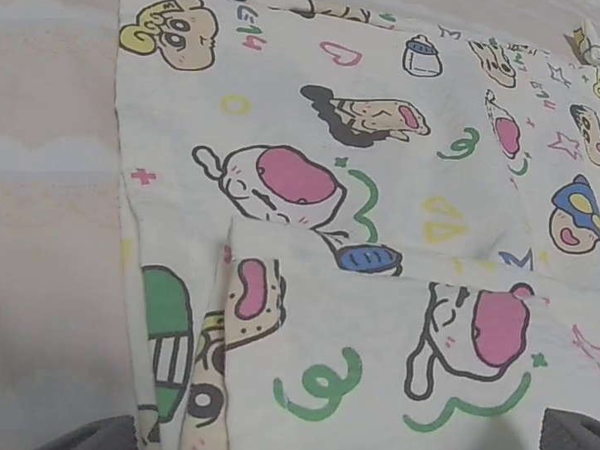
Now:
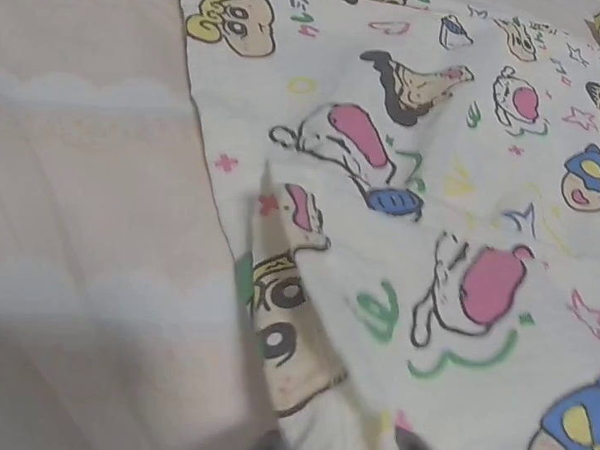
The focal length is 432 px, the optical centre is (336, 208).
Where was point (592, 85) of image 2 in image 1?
[575, 108]
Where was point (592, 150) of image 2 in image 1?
[579, 181]
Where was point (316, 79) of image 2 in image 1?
[273, 125]
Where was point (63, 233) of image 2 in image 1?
out of view
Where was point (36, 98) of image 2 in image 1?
out of view
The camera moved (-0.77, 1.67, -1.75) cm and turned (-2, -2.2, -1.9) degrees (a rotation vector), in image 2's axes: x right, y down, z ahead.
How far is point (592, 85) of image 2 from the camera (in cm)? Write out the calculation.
Match in image 1: (575, 108)
Lens distortion: too large to triangulate
Depth by eye: about 28.4 cm
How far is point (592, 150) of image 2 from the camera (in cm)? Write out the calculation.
Match in image 1: (579, 181)
Lens distortion: too large to triangulate
Depth by eye: about 23.5 cm
